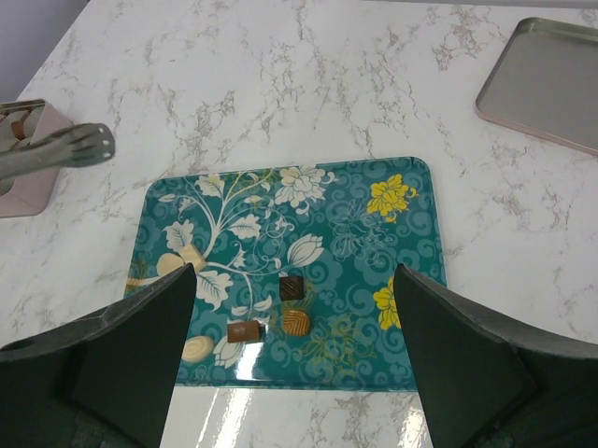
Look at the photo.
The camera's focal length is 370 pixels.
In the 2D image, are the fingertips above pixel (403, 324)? yes
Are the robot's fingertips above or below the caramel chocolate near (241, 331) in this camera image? above
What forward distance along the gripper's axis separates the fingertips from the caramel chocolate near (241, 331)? 8.8 centimeters
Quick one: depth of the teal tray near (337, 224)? 44.1 centimeters
